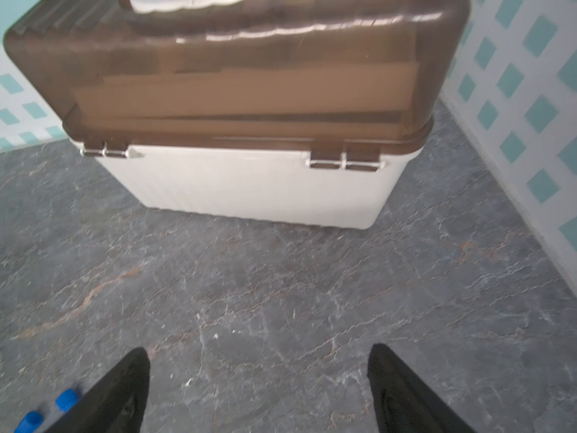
* **horizontal and vertical end effector correction for the blue stopper seen at column 31, row 422:** Left 23 cm; down 19 cm
* **the blue stopper seen at column 31, row 422 approach depth from the fingertips:** 8 cm
